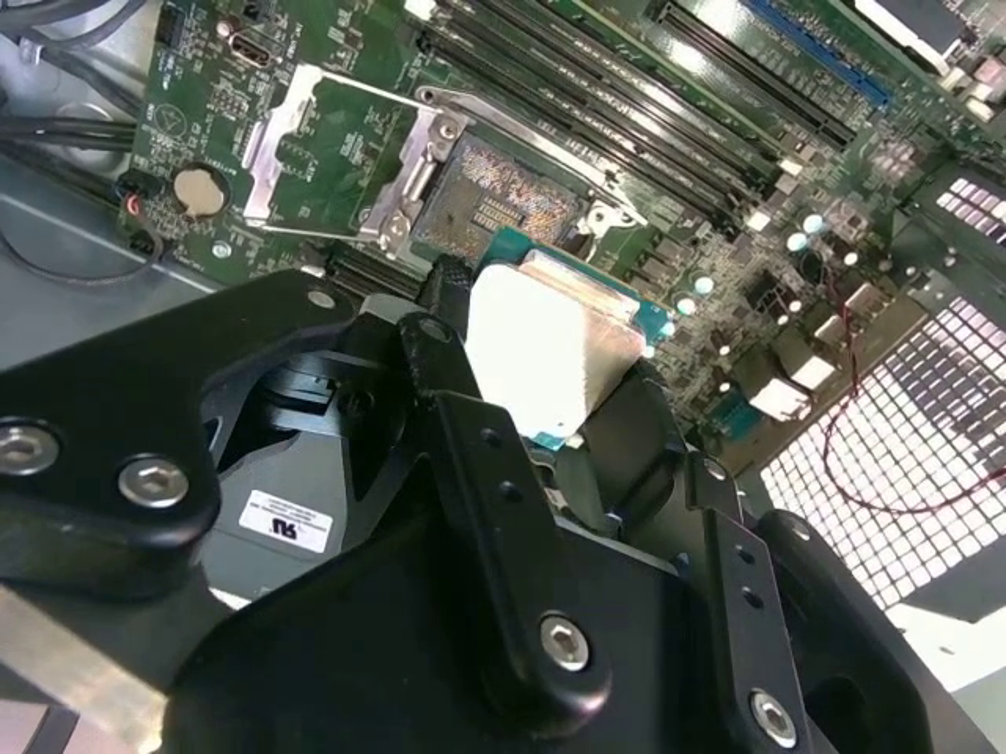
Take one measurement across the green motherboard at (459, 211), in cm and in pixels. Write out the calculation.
Actual size ≈ 32.2 cm
Endpoints: (148, 211), (910, 211)
Apparent size = 910 − 148 = 762 px
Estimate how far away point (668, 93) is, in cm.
23.1
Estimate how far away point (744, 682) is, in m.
0.069
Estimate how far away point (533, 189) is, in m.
0.253
